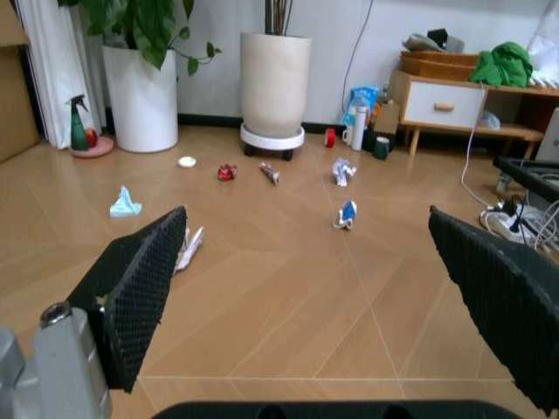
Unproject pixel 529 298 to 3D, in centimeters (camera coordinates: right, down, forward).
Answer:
(6.9, 1.8, 7.5)

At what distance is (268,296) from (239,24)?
1533mm

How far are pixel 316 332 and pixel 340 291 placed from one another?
0.160 m

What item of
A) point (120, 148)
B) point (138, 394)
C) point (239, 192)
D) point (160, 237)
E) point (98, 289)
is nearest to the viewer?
point (98, 289)

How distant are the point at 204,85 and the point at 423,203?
151.1 cm

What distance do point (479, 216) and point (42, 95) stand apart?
2.226m

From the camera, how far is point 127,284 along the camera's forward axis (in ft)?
0.220

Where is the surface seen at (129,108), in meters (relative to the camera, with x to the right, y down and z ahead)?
(-0.781, -0.412, 1.489)

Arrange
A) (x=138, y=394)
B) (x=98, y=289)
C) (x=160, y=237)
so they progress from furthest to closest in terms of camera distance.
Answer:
1. (x=138, y=394)
2. (x=160, y=237)
3. (x=98, y=289)

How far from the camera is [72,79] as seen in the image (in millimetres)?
1474

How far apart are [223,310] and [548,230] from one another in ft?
4.508

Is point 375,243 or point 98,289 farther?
point 375,243

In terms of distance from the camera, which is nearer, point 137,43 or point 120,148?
point 137,43

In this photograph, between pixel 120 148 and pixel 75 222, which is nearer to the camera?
pixel 75 222

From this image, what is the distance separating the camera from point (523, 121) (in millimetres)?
2002

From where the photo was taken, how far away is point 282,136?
1.591m

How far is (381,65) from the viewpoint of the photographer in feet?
6.437

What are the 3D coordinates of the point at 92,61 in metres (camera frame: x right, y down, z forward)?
(-1.066, -0.653, 1.611)

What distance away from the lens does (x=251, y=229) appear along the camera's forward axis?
3.578 ft

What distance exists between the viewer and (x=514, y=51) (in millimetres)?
1737

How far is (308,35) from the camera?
1885 mm

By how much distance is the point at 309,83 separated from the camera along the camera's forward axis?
6.521ft

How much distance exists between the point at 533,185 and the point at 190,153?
1.727m
